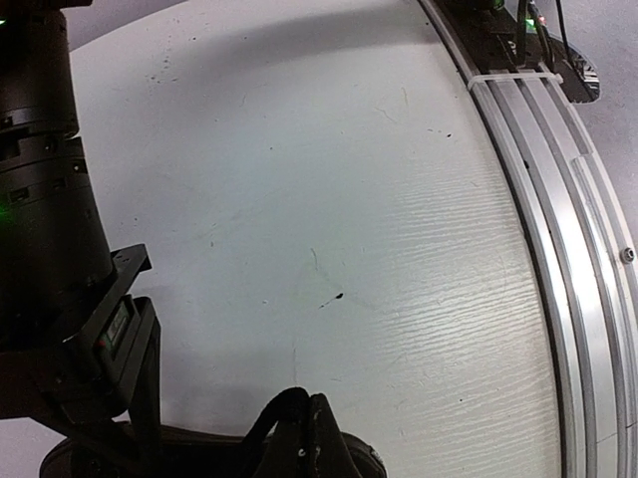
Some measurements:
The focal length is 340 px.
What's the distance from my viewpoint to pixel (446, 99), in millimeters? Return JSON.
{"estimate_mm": 252}
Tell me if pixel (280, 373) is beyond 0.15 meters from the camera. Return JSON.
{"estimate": true}
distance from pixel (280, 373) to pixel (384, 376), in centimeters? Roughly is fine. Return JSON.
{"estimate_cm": 6}
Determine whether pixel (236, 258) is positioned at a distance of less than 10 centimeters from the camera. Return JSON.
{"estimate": false}
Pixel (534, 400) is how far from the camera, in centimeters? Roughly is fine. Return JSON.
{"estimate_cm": 17}
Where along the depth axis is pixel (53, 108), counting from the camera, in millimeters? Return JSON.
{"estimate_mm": 83}
